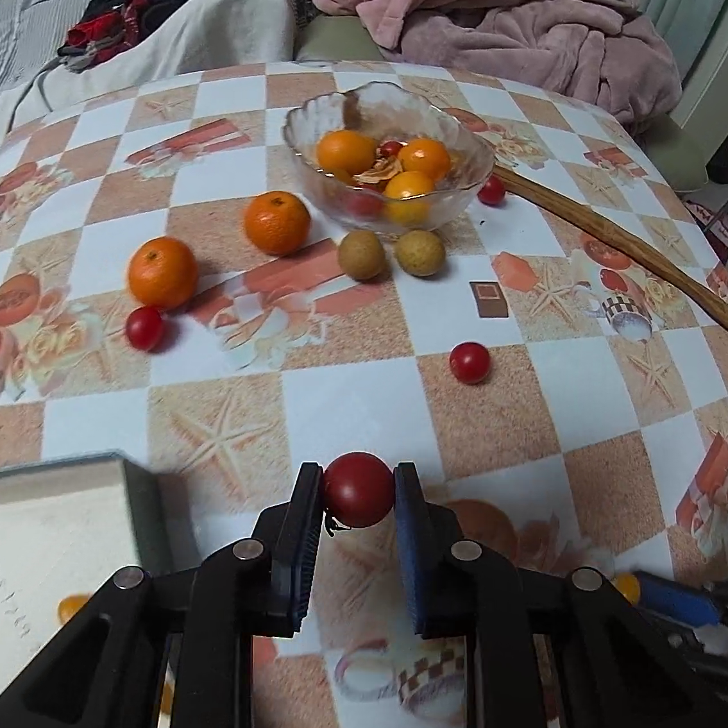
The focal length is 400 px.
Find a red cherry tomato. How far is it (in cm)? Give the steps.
Pixel: (360, 483)
Edge pixels: (359, 452), (359, 527)
Apparent span = 527 - 452 = 75 px
True span ≈ 2.3 cm
Distance from the camera = focal length × true span / apparent span = 400 × 2.3 / 75 = 12.3 cm
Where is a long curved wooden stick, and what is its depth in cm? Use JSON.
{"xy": [577, 213], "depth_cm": 25.6}
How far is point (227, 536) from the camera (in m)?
0.150
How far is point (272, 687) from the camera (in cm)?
12.3
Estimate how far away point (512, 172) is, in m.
0.267
